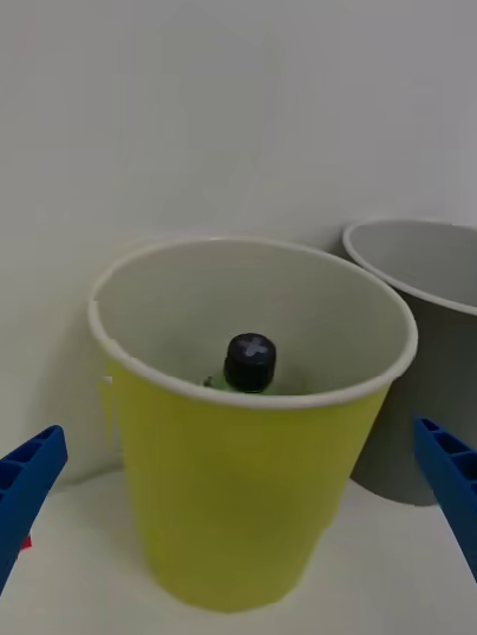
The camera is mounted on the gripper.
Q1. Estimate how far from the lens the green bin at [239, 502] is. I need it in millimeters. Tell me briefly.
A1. Close to 272 millimetres.

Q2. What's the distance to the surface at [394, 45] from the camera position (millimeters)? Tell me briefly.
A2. Approximately 377 millimetres.

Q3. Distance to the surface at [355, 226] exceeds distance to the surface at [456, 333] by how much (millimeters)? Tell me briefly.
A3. About 97 millimetres further away.

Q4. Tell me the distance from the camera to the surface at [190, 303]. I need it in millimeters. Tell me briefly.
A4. Close to 379 millimetres.

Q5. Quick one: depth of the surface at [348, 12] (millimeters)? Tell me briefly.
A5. Estimated at 345 millimetres.

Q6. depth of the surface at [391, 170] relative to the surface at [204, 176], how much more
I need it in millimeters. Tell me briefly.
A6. About 88 millimetres.

